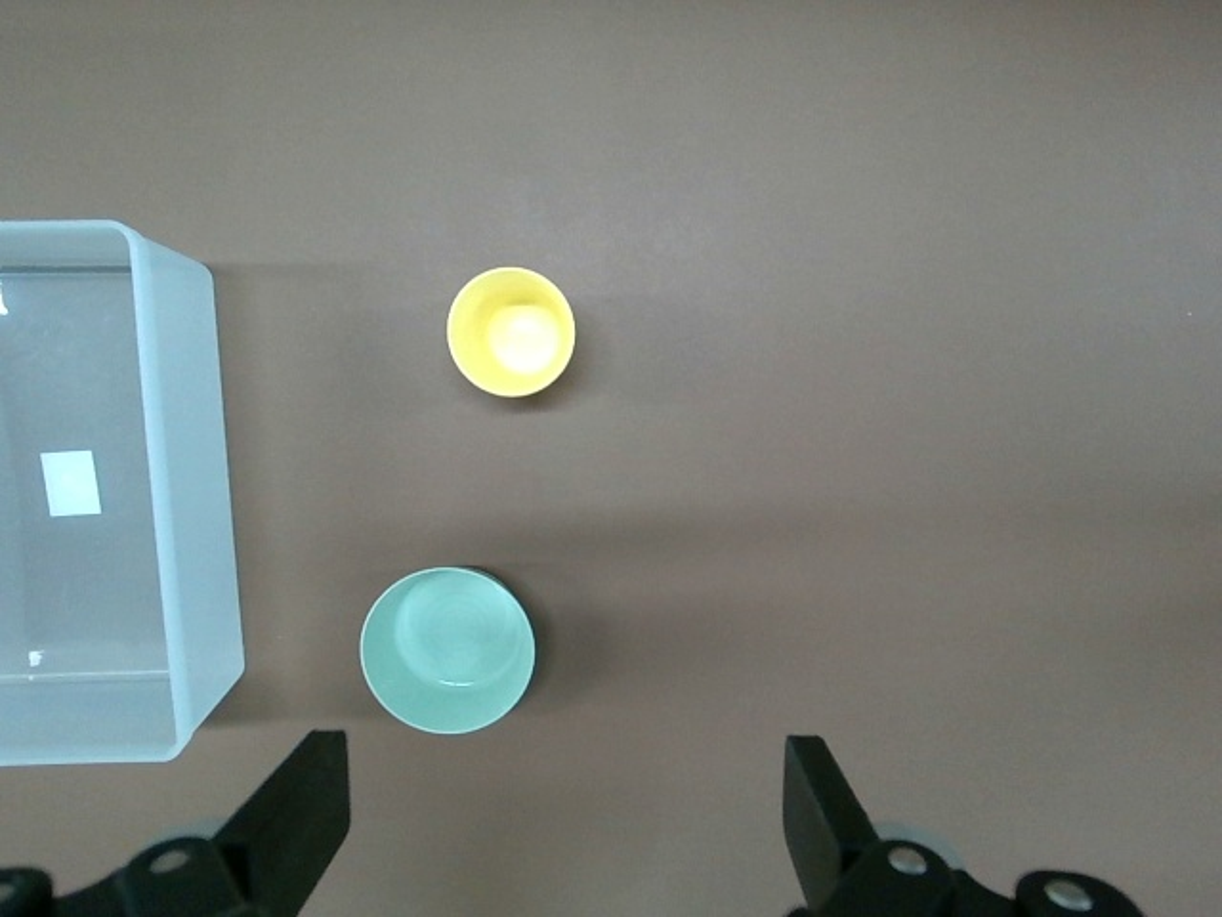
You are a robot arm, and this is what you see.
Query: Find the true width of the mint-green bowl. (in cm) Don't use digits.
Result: Twelve centimetres.
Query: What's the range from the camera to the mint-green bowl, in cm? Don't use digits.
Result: Fifty-six centimetres.
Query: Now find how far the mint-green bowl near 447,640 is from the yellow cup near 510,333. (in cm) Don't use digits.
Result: Twenty-three centimetres.
